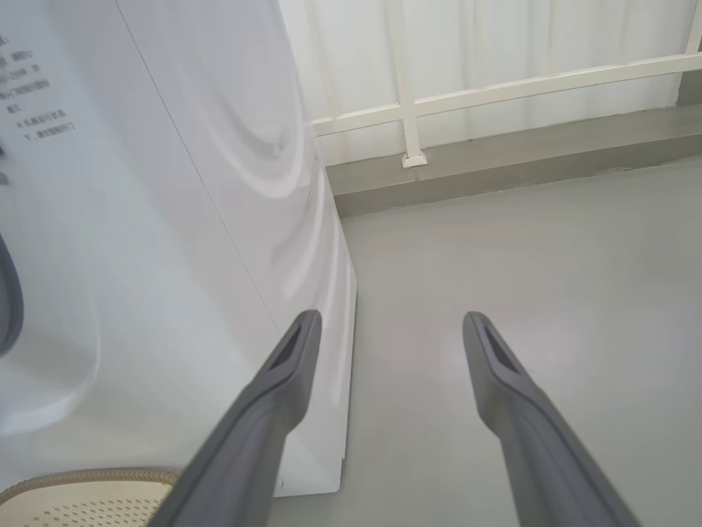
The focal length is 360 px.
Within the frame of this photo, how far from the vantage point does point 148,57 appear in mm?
200

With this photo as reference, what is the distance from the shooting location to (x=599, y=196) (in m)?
0.80

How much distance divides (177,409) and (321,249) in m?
0.26

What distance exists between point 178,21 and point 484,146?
923 millimetres

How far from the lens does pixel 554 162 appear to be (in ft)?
2.85

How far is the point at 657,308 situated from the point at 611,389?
18.7 centimetres

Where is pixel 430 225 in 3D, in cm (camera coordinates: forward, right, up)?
(87.3, 19.2, 9.4)

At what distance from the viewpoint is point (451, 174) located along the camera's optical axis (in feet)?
2.98

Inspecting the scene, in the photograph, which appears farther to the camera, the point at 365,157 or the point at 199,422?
the point at 365,157

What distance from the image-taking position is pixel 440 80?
35.43 inches

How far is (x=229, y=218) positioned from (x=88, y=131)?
0.332ft

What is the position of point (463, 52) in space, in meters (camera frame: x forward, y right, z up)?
(0.858, 0.275, 0.524)

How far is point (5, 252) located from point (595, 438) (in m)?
0.58

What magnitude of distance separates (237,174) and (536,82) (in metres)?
0.87

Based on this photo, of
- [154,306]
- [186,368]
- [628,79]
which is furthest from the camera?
[628,79]

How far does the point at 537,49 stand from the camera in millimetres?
845

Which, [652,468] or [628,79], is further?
[628,79]

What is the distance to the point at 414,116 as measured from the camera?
90.3 centimetres

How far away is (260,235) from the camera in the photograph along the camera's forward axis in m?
0.31

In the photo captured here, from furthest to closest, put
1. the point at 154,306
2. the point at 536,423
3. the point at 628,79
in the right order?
the point at 628,79 → the point at 154,306 → the point at 536,423

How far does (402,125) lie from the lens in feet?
3.25

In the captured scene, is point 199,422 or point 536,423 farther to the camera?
point 199,422

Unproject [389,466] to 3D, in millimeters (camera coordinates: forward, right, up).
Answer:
(440, 46, -254)
